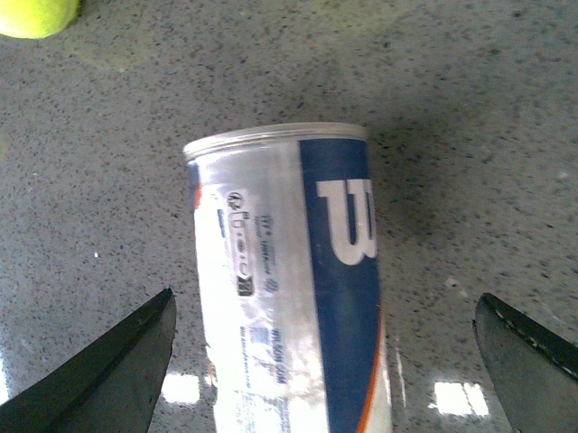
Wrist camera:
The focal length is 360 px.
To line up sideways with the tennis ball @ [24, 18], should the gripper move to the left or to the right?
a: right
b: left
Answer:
b
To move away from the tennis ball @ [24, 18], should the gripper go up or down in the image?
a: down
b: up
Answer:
a
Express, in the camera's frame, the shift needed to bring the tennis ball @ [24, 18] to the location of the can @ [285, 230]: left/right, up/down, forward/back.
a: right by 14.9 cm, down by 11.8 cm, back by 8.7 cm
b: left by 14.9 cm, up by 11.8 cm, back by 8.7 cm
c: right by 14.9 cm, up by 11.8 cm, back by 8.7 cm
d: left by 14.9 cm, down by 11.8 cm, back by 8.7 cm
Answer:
a
